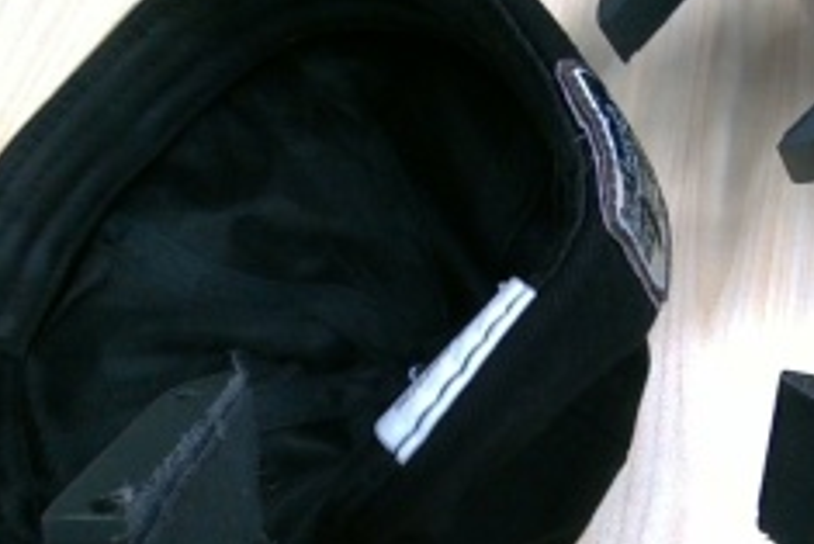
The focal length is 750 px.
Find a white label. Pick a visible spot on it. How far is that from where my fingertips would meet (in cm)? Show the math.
Where the fingertips would meet: pixel (515, 414), depth ≈ 11.2 cm
White label: pixel (455, 372), depth ≈ 11.6 cm
Ahead = object depth - fingertip depth = 11.6 - 11.2 = 0.4 cm
Right of the fingertips ≈ -0.9 cm
Down from the fingertips ≈ -0.6 cm
Distance = sqrt(ahead^2 + right^2 + down^2) = sqrt(0.4^2 + (-0.9)^2 + (-0.6)^2) = 1.2 cm
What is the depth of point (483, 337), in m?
0.116
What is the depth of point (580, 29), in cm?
28.9
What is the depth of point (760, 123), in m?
0.266
